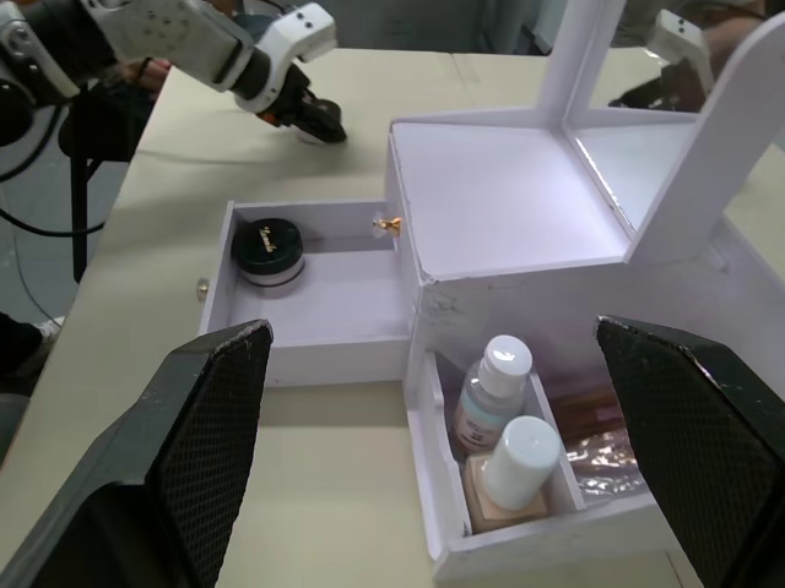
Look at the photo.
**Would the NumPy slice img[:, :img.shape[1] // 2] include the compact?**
yes

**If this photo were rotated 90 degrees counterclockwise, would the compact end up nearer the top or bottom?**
bottom

